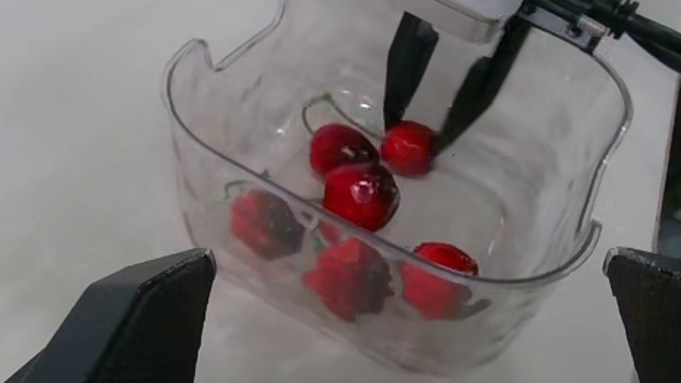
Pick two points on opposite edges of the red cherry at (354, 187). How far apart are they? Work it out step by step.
Real size ≈ 3.2 cm
Endpoints: (327, 174), (395, 208)
Size in pixels = √((395 − 327)² + (208 − 174)²) = 76 px
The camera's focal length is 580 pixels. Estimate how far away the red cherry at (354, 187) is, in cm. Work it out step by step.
Depth = focal length × real size / size in pixels = 580 × 3.2 / 76 = 24.4 cm
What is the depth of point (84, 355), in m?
0.06
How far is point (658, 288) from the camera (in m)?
0.09
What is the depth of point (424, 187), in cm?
28.3
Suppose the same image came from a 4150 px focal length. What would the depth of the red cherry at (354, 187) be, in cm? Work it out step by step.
Depth = focal length × real size / size in pixels = 4150 × 3.2 / 76 = 174.7 cm
